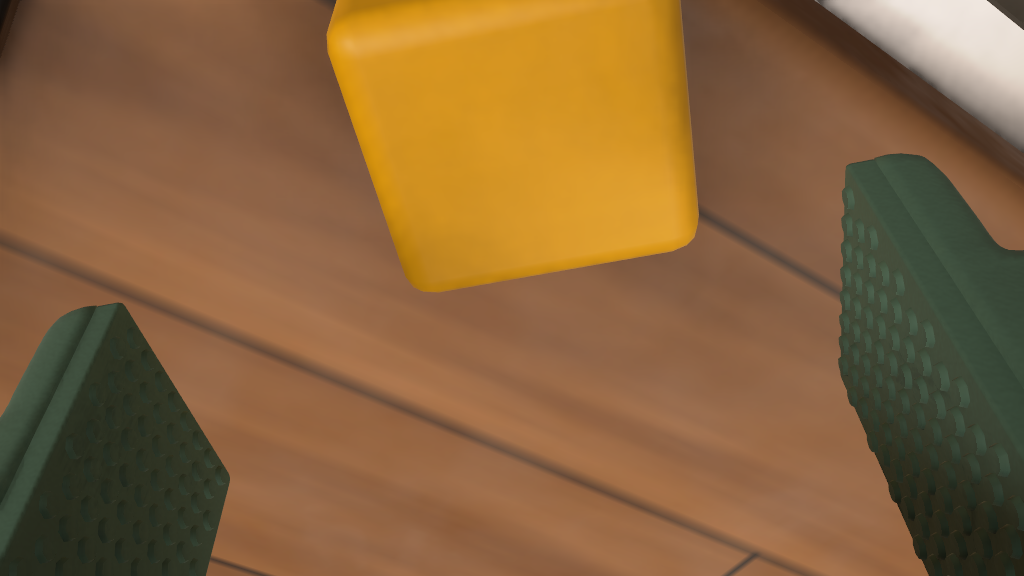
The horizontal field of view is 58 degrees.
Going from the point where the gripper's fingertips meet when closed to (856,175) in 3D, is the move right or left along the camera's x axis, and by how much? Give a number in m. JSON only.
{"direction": "right", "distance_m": 0.043}

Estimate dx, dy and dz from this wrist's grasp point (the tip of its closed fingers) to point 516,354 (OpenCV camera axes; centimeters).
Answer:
(0.3, 1.2, 13.2)

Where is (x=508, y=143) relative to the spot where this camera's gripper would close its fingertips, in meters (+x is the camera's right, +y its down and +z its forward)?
(0.001, -0.032, 0.027)

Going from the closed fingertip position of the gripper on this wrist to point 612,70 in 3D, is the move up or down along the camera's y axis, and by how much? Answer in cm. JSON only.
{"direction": "up", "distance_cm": 4.2}

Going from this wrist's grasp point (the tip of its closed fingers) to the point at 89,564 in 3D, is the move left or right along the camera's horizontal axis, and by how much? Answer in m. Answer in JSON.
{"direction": "left", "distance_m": 0.047}

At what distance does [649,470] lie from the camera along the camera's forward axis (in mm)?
297

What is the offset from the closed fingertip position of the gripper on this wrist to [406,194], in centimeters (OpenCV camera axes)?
(-1.7, -2.4, 3.2)

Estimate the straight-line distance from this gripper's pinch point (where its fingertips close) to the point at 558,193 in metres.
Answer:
0.042

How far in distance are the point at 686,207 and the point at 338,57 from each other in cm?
6.7

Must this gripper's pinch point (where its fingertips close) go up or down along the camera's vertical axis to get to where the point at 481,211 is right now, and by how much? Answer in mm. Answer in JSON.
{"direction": "up", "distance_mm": 21}

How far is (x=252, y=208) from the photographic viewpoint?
0.230m

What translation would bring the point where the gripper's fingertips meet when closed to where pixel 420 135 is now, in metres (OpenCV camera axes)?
(-0.014, -0.033, 0.025)

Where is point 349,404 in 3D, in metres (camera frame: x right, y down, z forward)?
(-0.048, 0.034, 0.274)

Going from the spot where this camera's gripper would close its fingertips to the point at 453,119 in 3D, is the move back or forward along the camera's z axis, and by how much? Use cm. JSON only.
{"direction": "forward", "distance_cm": 2.3}

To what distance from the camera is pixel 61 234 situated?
233mm

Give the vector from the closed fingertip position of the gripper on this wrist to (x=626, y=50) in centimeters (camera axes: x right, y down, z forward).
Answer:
(2.0, -4.5, 1.7)

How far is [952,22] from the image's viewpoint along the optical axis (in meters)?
0.279

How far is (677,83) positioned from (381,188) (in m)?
0.054

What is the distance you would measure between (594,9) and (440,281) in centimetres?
5.9

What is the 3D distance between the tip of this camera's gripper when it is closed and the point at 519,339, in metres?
0.129
